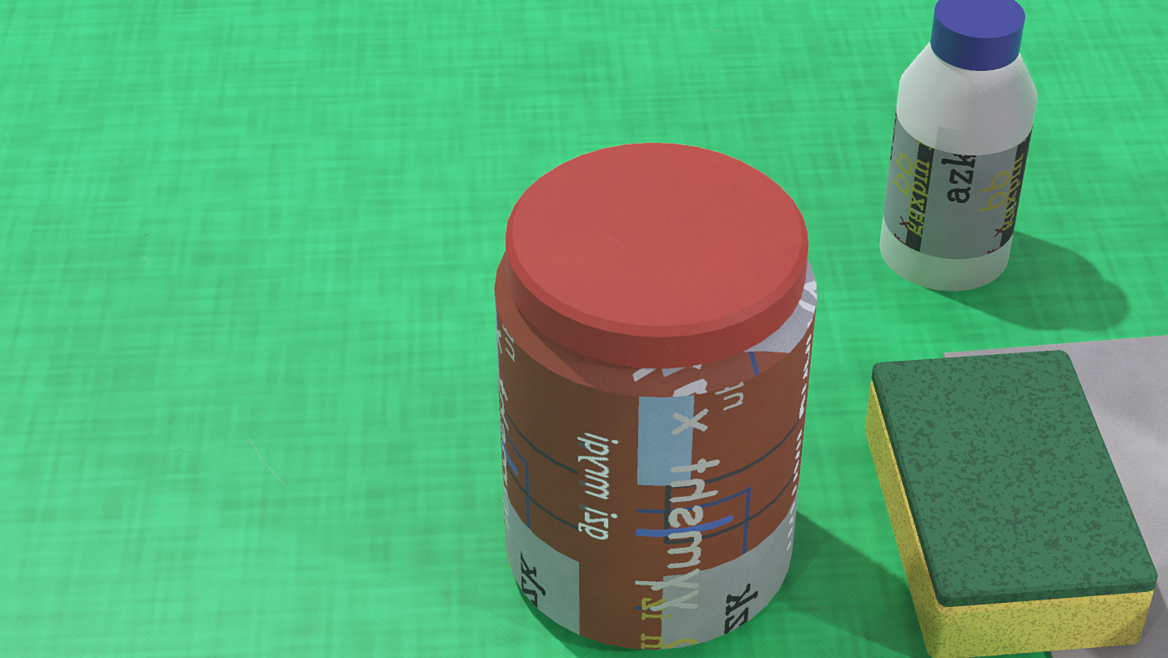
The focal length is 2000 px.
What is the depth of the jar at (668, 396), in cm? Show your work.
Actual size ≈ 8.6 cm
Opposite edges: (499, 396), (807, 396)
Size in the image = 807 - 499 = 308 px
Depth = focal length · actual size / size in the image = 2000 · 8.6 / 308 = 55.8 cm
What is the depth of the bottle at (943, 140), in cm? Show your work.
Actual size ≈ 4.6 cm
Opposite edges: (893, 133), (1027, 152)
Size in the image = √((1027 - 893)² + (152 - 133)²) = 135 px
Depth = focal length · actual size / size in the image = 2000 · 4.6 / 135 = 68.1 cm
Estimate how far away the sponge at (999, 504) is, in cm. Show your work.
Actual size ≈ 6.9 cm
Opposite edges: (895, 534), (1115, 472)
Size in the image = √((1115 - 895)² + (534 - 472)²) = 229 px
Depth = focal length · actual size / size in the image = 2000 · 6.9 / 229 = 60.3 cm
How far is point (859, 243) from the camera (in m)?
0.740
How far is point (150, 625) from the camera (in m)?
0.607
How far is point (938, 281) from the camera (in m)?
0.718
